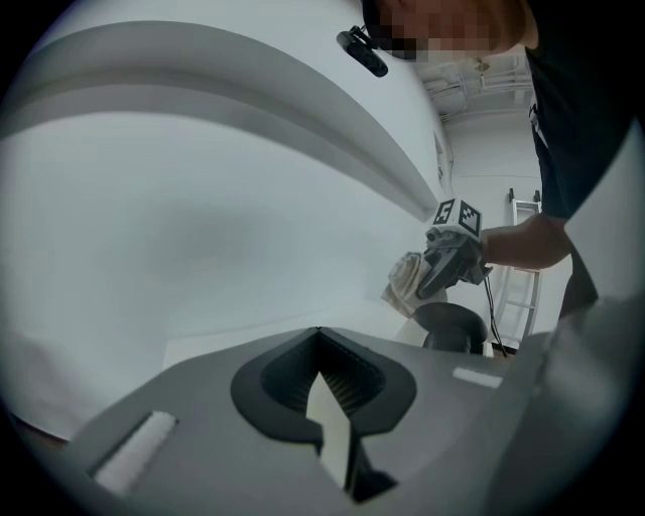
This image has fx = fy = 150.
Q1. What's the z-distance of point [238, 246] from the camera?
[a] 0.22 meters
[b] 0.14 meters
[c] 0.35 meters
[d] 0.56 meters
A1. c

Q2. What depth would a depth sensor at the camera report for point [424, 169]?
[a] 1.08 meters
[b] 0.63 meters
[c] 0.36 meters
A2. b

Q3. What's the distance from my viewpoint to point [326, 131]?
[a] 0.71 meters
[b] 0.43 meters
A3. b

